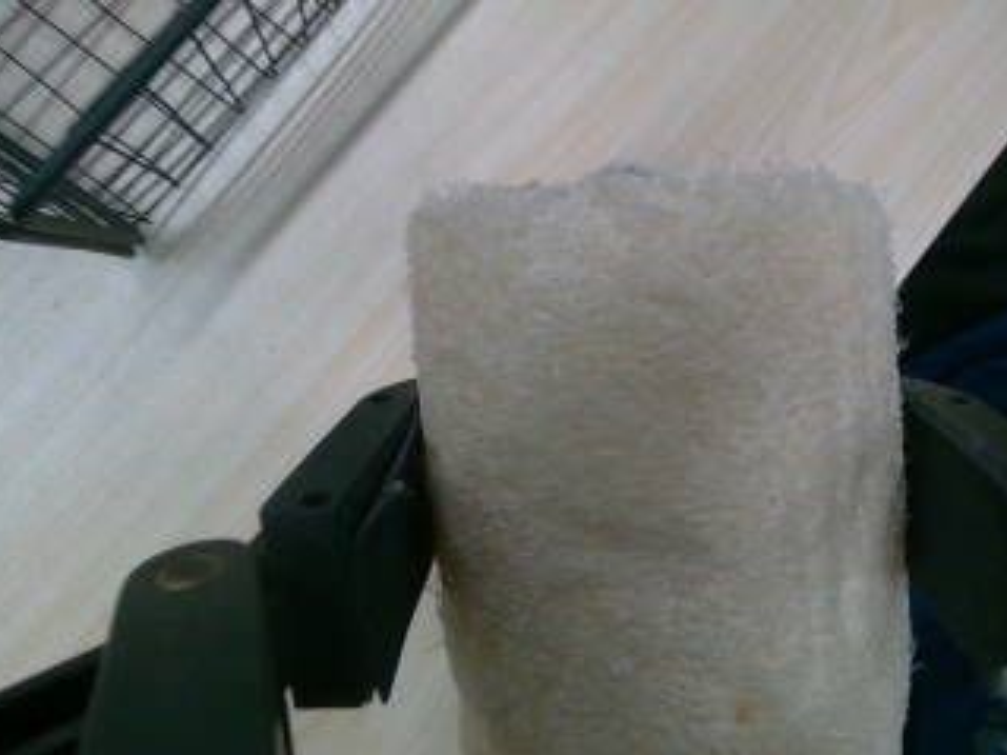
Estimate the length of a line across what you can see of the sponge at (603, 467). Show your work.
Physical span: about 5.6 cm
Endpoints: (430, 475), (897, 454)
Apparent span = sqrt((897 - 430)^2 + (475 - 454)^2) = 467 px
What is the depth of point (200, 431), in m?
0.201
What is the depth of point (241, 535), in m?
0.209
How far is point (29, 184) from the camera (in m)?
0.113
